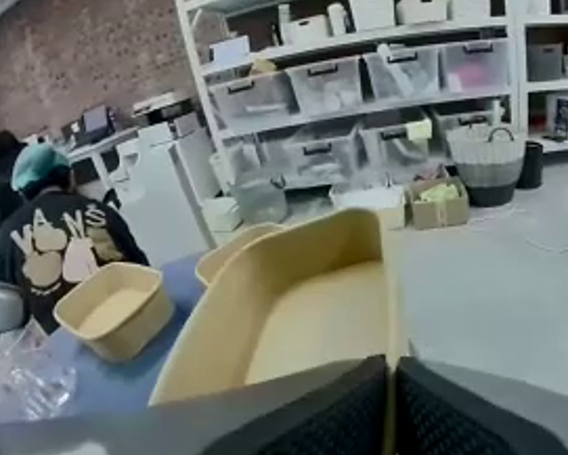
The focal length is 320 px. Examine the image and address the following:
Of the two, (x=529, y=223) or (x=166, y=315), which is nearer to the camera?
(x=166, y=315)

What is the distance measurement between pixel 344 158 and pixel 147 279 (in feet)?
5.197

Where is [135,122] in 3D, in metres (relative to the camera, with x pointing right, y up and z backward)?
(-1.422, 0.935, -2.953)

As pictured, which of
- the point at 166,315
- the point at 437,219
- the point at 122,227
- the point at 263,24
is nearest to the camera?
the point at 166,315

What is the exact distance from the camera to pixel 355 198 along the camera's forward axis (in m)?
1.787

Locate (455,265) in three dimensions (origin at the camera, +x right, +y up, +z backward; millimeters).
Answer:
(708, -171, -1196)

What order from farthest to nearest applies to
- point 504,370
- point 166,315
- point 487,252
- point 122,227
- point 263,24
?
point 263,24
point 487,252
point 122,227
point 504,370
point 166,315

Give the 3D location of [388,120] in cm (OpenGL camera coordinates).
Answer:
(68.1, 73.2, -199.9)

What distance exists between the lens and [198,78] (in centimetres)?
195.5

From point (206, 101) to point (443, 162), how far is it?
1545 millimetres

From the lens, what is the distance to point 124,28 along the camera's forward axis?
2563 millimetres

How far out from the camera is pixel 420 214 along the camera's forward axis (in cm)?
147.3

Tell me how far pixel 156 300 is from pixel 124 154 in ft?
7.616

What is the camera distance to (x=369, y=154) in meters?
1.827

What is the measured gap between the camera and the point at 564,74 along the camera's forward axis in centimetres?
132.1

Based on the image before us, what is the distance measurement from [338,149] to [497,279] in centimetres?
114.3

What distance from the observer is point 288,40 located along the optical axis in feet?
6.125

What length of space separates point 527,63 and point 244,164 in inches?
84.28

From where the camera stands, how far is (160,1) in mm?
2370

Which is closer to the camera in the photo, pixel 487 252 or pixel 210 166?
pixel 487 252

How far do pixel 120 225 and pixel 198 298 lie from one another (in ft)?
2.271

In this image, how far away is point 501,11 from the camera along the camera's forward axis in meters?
1.488

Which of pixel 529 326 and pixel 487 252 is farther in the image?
pixel 487 252
